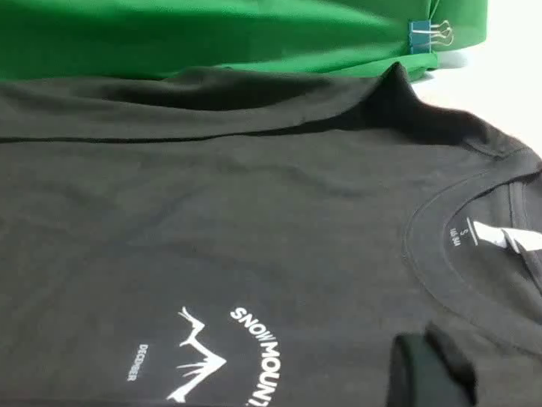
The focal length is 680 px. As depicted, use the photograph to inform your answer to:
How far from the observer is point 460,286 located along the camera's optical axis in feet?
1.318

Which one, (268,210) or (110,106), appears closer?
(268,210)

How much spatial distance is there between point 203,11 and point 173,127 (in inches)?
5.52

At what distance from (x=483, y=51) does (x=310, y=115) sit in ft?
0.870

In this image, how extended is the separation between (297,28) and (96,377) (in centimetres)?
43.5

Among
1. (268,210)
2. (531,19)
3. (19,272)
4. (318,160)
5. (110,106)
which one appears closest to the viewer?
(19,272)

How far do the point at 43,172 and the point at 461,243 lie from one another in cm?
31.9

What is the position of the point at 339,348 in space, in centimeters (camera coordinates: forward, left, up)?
(36.1, -3.6, -7.7)

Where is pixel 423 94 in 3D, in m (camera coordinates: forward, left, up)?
(0.654, -0.145, 0.104)

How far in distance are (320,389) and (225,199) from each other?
19.0 centimetres

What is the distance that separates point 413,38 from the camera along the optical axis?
0.684 metres

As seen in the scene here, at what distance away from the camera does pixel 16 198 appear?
0.497 m

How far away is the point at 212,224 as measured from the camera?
0.463 meters

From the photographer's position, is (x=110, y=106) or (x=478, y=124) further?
(x=110, y=106)

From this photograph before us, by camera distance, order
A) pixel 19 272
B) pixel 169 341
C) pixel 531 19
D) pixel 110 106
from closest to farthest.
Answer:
pixel 169 341 < pixel 19 272 < pixel 110 106 < pixel 531 19

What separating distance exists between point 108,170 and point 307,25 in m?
0.262

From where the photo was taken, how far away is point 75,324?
380 millimetres

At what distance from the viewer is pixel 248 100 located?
2.041ft

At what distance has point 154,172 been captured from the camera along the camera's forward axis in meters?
0.528

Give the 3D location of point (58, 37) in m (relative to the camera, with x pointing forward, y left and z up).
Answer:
(0.681, 0.215, 0.167)

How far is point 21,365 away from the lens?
1.158ft

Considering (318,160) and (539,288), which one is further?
(318,160)

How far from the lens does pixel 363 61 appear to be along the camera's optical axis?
689 mm
